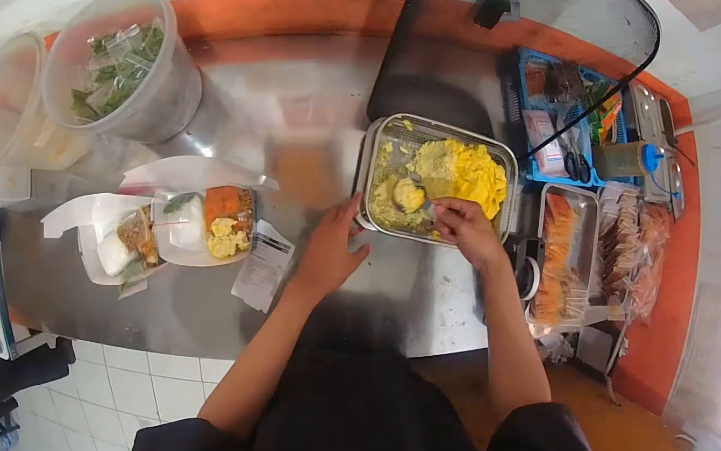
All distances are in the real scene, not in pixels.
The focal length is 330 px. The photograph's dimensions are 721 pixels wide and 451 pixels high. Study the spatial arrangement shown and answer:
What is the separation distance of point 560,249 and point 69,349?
210.3cm

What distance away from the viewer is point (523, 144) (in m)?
0.68

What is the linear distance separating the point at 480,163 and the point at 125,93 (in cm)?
63.8

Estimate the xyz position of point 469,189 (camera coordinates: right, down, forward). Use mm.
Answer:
(202, -66, 586)

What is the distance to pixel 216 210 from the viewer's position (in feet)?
1.73

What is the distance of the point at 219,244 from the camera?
531 mm

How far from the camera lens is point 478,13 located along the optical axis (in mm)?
466

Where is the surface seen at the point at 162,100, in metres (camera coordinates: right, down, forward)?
(-0.290, -0.188, 0.402)

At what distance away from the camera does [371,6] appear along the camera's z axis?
0.51 m

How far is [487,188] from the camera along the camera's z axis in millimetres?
589

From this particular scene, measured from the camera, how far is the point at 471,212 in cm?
49.1

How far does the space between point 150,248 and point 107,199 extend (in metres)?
0.15

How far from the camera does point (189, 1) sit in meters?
0.42

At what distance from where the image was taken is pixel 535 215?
665 mm

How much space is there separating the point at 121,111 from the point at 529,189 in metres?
0.78

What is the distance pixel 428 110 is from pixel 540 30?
1.117 ft

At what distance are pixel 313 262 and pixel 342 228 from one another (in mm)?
64

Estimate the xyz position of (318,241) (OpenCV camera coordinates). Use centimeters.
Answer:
(-5.8, 2.2, 46.2)
